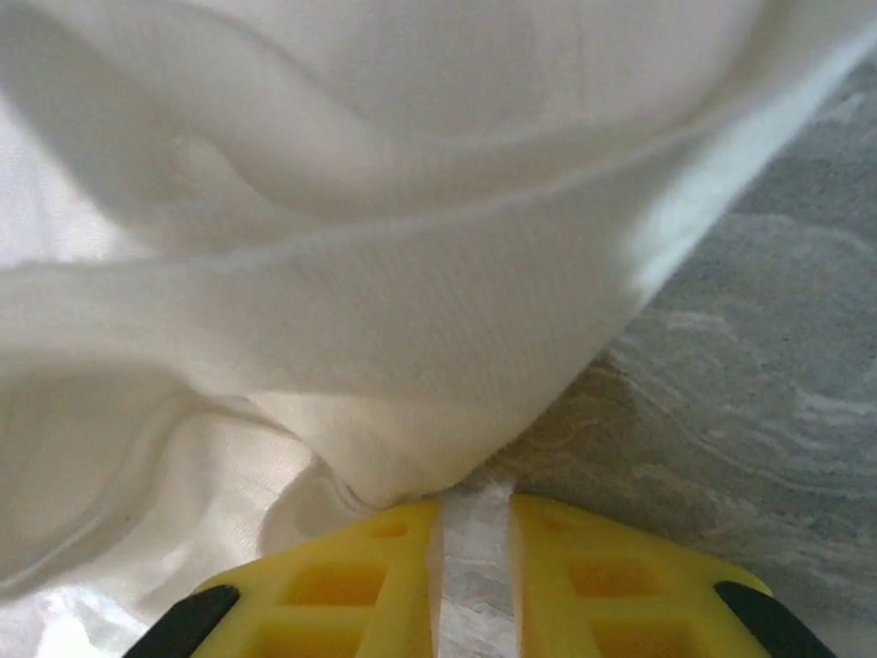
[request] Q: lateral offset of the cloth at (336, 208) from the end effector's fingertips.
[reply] 1.7 cm left
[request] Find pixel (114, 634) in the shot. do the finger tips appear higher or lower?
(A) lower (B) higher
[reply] B
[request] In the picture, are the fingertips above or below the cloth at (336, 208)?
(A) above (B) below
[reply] B
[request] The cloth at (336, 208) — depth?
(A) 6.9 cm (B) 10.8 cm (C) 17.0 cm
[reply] A
